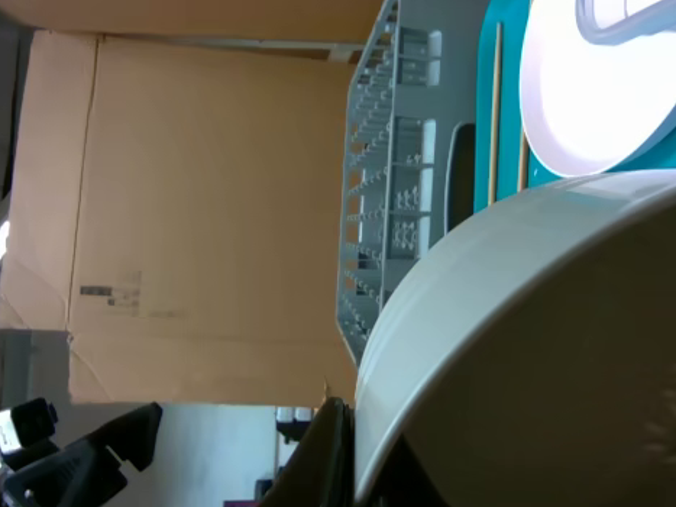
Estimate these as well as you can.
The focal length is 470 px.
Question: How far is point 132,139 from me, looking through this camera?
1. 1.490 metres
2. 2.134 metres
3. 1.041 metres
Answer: 3

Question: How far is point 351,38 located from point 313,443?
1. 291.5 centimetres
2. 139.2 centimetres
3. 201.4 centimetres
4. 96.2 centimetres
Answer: 4

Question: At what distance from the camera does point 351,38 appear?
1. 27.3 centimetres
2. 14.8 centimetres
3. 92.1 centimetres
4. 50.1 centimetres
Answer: 3

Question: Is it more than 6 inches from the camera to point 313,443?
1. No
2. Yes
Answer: 1

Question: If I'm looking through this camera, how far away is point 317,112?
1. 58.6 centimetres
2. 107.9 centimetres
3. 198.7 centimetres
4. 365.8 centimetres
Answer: 2

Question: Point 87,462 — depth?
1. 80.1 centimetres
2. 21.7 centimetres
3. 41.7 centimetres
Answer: 3

